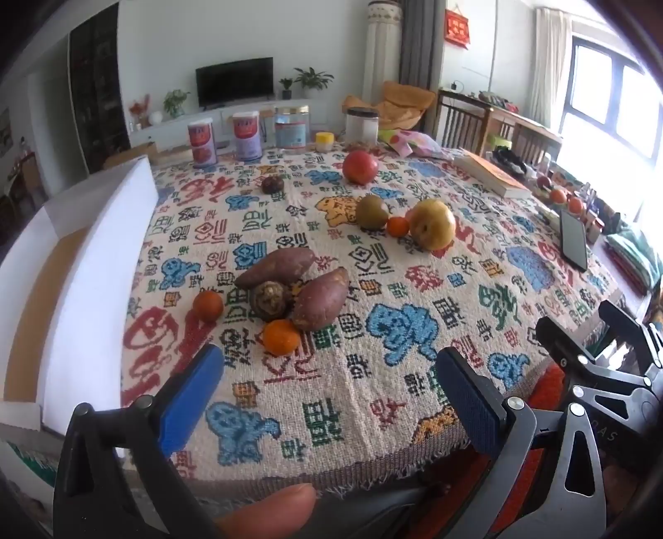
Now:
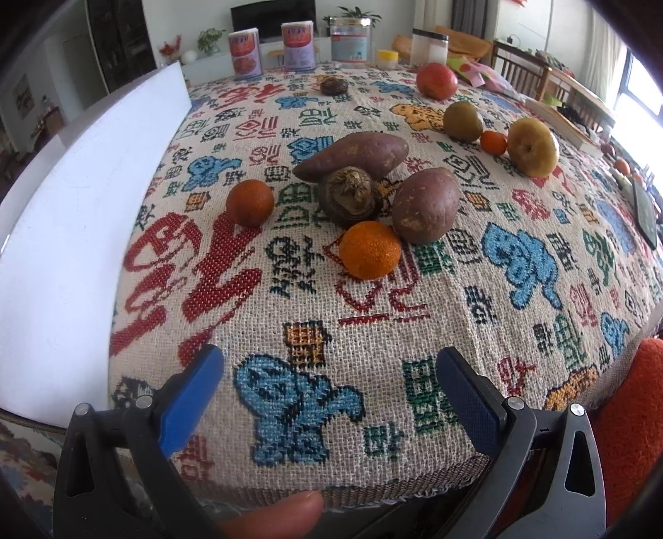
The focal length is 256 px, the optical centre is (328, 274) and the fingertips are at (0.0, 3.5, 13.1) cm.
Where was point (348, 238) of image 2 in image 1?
[265, 332]
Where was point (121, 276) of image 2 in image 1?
[123, 352]
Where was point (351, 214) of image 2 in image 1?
[269, 314]
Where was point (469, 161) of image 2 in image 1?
[372, 250]
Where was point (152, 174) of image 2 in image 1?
[134, 268]
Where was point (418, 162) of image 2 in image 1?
[327, 260]
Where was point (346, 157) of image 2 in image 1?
[267, 272]
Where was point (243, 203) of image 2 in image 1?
[202, 309]
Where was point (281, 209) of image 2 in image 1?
[229, 308]
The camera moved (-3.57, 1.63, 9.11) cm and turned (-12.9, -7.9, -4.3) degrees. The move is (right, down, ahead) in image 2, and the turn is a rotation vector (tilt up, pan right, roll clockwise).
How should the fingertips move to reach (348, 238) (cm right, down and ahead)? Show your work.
In image 1: (265, 332)
Lens distortion: too large to triangulate
Depth by eye: about 13.1 cm
Right of the camera = (x - centre x) * depth / focal length = (348 - 328) * 13.1 / 256 = 1.0 cm
Down from the camera = (y - centre y) * depth / focal length = (238 - 274) * 13.1 / 256 = -1.8 cm
From the fingertips = (right, down, depth) - fingertips = (1.0, -1.8, 13.1) - (0.0, 3.5, 13.1) = (1.0, -5.3, 0.0) cm
Is that point where the fingertips would close? no
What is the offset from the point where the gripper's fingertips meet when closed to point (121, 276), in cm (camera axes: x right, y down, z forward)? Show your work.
In image 1: (123, 352)
Lens distortion: too large to triangulate
Depth by eye: about 14.8 cm
Right of the camera: about -15.7 cm
Down from the camera: about 0.2 cm
From the fingertips = (right, down, depth) - fingertips = (-15.7, 0.2, 14.8) - (0.0, 3.5, 13.1) = (-15.7, -3.3, 1.7) cm
Is that point where the fingertips would close? no
